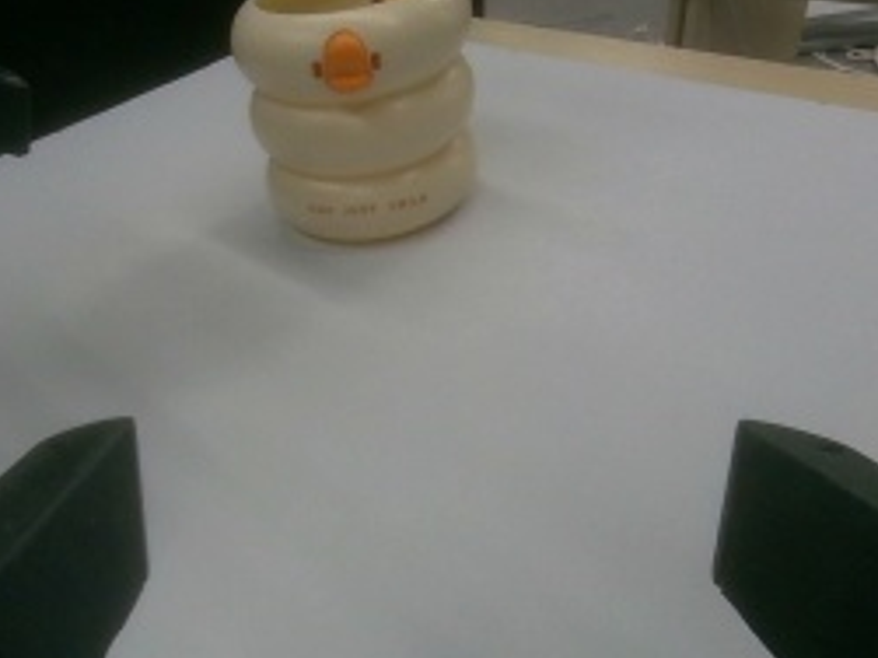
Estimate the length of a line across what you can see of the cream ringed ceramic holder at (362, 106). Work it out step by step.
Physical size ~ 9.5 cm
Edges: (251, 116), (471, 111)
Apparent size = sqrt((471 - 251)**2 + (116 - 111)**2) = 220 px
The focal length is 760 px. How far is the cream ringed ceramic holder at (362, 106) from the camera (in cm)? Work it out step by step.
Depth = focal length * physical size / apparent size = 760 * 9.5 / 220 = 32.8 cm
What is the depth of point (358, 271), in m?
0.339
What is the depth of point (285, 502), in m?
0.247
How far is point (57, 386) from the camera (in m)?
0.309
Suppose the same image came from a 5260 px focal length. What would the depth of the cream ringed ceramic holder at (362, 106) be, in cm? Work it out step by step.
Depth = focal length * physical size / apparent size = 5260 * 9.5 / 220 = 227.1 cm
